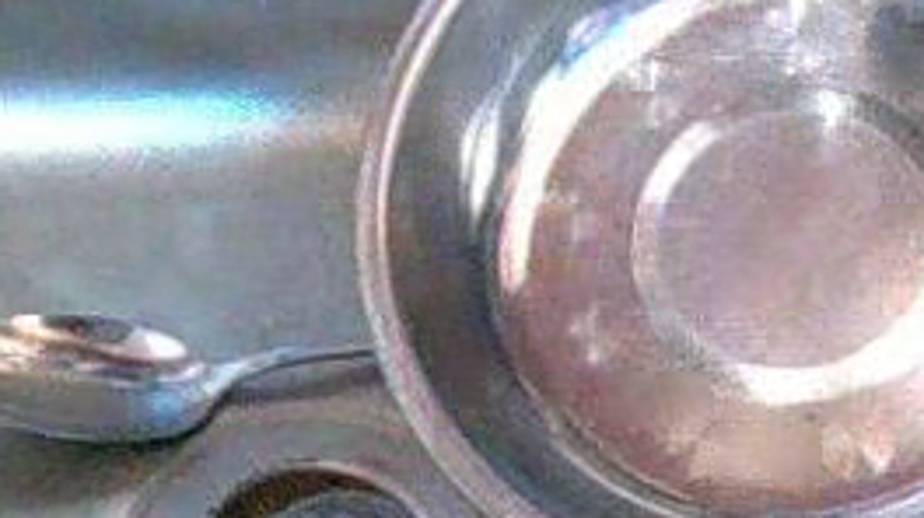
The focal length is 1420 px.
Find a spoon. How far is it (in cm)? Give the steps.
Pixel: (96, 372)
Endpoints: (131, 442), (144, 327)
Apparent span = sqrt((144 - 131)^2 + (442 - 327)^2) = 116 px
Actual span ≈ 3.0 cm
Distance from the camera = focal length * actual span / apparent span = 1420 * 3.0 / 116 = 36.7 cm
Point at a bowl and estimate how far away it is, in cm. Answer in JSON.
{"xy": [796, 204], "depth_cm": 25.9}
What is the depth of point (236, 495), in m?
0.347
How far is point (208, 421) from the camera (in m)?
0.357
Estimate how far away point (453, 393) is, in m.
0.247
